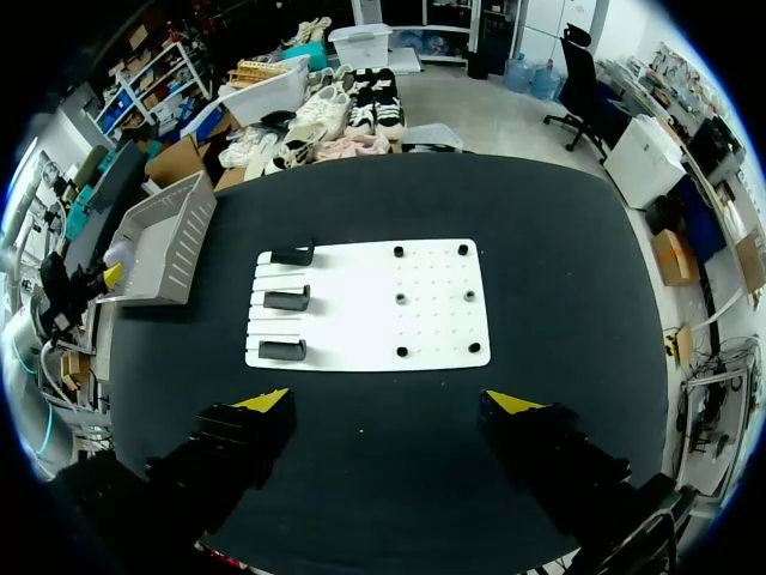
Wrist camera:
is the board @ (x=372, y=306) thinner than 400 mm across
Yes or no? Yes.
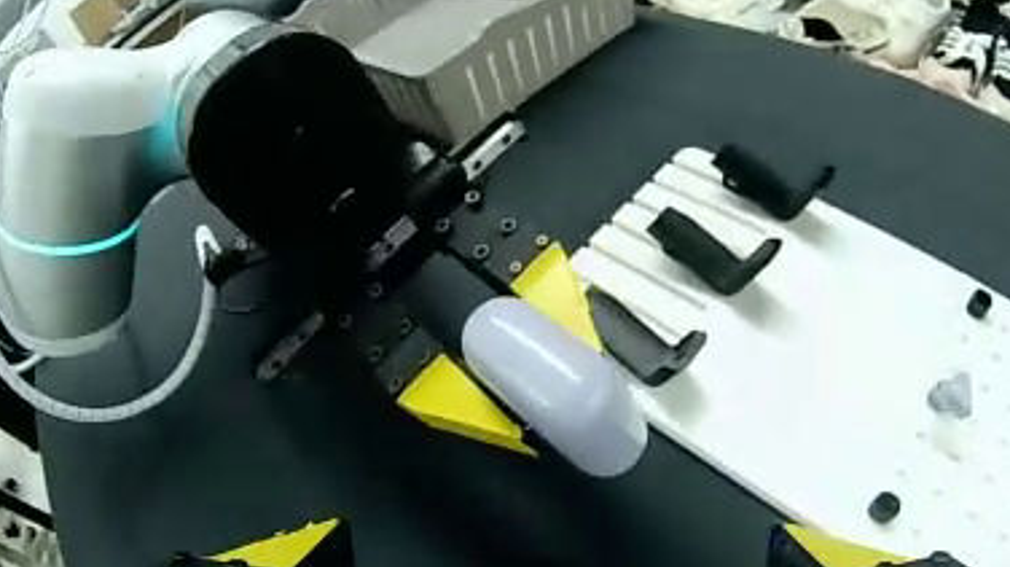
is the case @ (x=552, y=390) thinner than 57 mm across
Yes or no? Yes.
